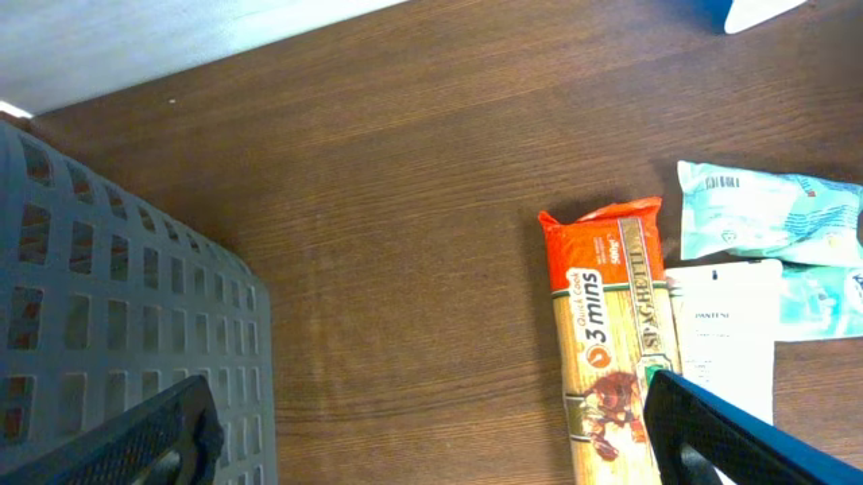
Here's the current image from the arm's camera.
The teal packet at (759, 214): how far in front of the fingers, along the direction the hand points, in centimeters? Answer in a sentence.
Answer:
In the gripper's forward direction, the gap from the tips to the teal packet at (759, 214) measures 22.6 centimeters.
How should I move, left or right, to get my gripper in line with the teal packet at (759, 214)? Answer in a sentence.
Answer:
Measured against the claw, the teal packet at (759, 214) lies right.
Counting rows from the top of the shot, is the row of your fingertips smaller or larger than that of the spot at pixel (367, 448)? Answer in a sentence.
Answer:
The row number is smaller for the fingertips.
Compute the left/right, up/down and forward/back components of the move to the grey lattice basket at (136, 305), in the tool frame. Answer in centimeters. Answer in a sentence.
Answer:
It's 15.7 centimeters to the left, 5.9 centimeters down and 12.2 centimeters forward.
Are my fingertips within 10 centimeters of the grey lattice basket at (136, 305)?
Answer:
No
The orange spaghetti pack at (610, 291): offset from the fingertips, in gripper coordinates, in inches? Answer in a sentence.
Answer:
Go 5.2 inches to the right, 4.0 inches down and 8.0 inches forward.
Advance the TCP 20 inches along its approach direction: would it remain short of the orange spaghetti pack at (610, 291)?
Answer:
No
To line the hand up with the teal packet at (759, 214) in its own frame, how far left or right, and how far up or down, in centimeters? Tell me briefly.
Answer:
Shift 24.1 centimeters to the right and 4.9 centimeters down.
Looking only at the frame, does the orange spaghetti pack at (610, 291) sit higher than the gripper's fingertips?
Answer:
Yes.
